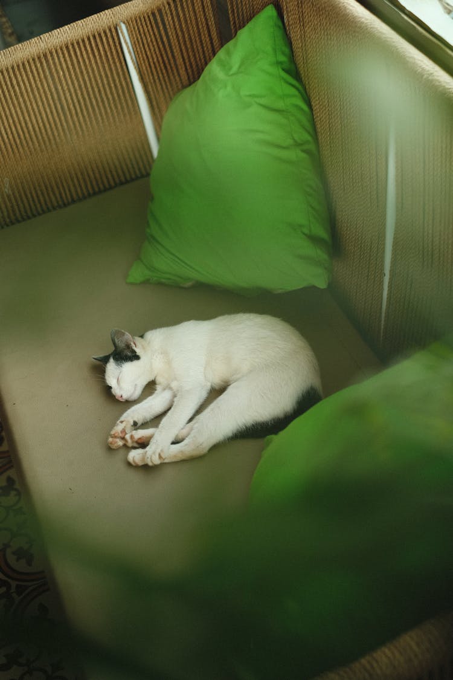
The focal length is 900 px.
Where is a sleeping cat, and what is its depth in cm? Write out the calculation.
Pixel: (203, 367)
Edges: (119, 400), (315, 361)
Span in pixels = sqrt((315 - 119)^2 + (400 - 361)^2) = 200 px
Physical span ≈ 30.5 cm
Distance = focal length * physical span / span in pixels = 900 * 30.5 / 200 = 137.2 cm
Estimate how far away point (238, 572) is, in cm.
64.0
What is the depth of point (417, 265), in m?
1.23
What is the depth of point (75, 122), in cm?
172.0
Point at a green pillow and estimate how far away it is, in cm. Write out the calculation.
Pixel: (239, 174)
Edges: (224, 287), (263, 9)
Span in pixels = sqrt((263 - 224)^2 + (287 - 9)^2) = 281 px
Physical span ≈ 43.8 cm
Distance = focal length * physical span / span in pixels = 900 * 43.8 / 281 = 140.3 cm
